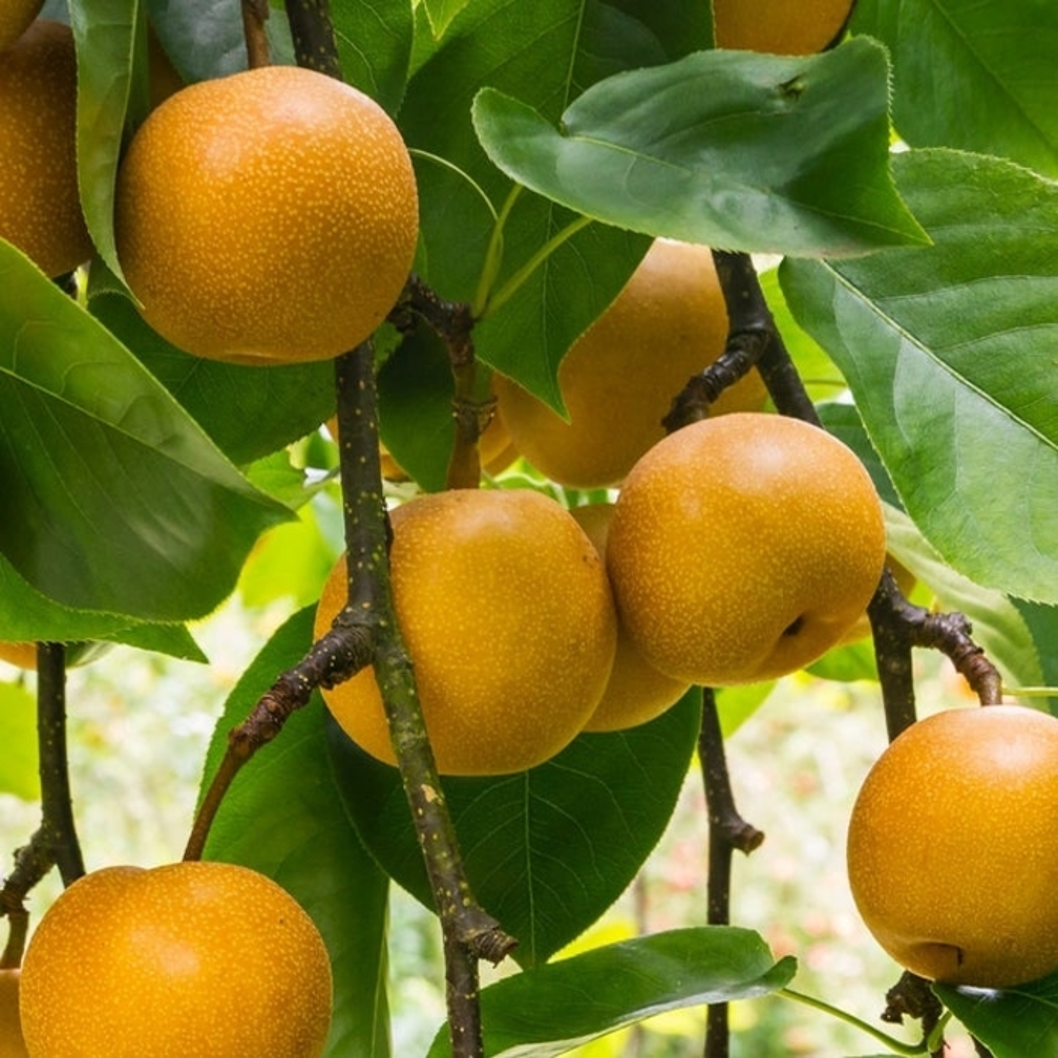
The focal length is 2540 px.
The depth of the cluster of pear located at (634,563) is 73 cm.
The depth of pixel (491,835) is 84 cm.
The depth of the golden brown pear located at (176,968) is 63 cm.
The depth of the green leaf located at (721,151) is 67 cm.
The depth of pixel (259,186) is 64 cm.
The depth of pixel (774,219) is 64 cm.
